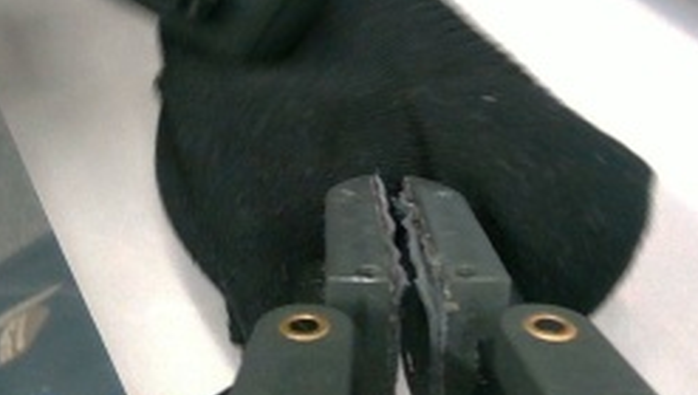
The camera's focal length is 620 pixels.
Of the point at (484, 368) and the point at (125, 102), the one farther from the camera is the point at (125, 102).
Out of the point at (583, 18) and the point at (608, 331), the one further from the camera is the point at (583, 18).
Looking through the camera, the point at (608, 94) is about 15 cm away.
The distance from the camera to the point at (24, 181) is 16 cm.
